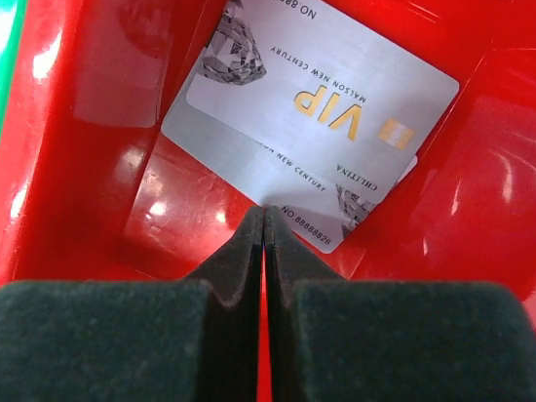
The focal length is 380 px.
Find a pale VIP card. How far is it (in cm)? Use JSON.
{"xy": [293, 74], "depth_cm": 14.1}
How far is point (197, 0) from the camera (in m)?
0.13
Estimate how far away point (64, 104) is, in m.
0.10
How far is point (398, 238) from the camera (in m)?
0.15
